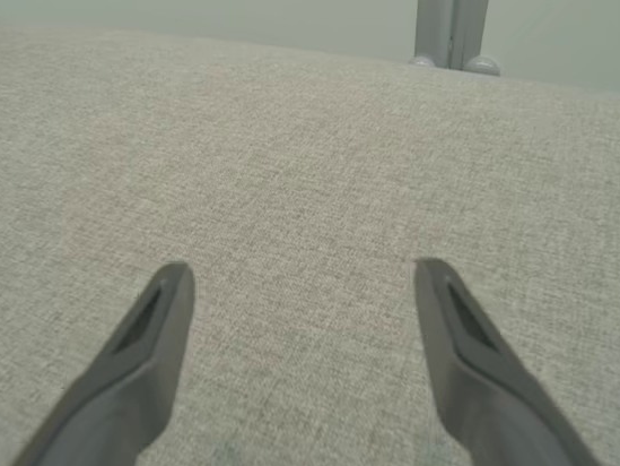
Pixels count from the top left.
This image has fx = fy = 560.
measured distance the surface at (x=520, y=298) to the surface at (x=373, y=105) (m) = 0.13
the surface at (x=153, y=343) z-depth (m) = 0.08
the surface at (x=199, y=452) range from camera (m) = 0.13
camera range to the surface at (x=373, y=105) (m) = 0.27
real distance the surface at (x=561, y=149) to the surface at (x=16, y=43) (m) = 0.34
depth order the surface at (x=561, y=149) vs the surface at (x=520, y=298) - farther = surface at (x=561, y=149)
